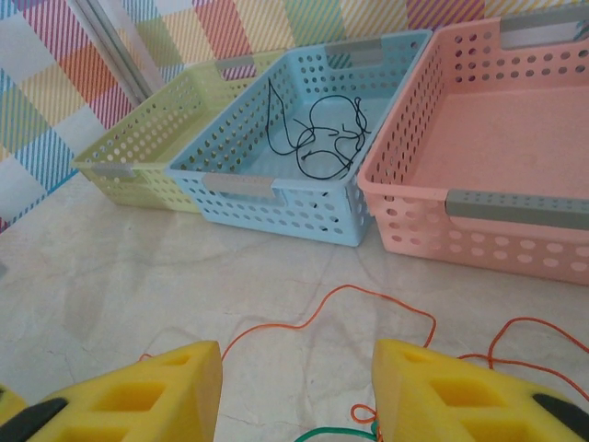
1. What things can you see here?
There are three plastic baskets, some black, orange and green cords, a patterned backdrop and yellow gripper fingers.
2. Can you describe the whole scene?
Three perforated plastic baskets in yellow-green, blue and pink stand in a row on a pale surface, with tangled black cord in the blue one. Orange and green cords lie in front of them near two yellow gripper fingers. Behind the baskets is a colourful backdrop with checks and stripes.
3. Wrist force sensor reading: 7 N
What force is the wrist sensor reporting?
The wrist force sensor reads 7 N.
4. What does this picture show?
It shows a yellow gripper over a pale surface with loose cords, facing a row of colourful plastic baskets.
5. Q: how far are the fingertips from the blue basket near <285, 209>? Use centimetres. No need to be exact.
24 centimeters
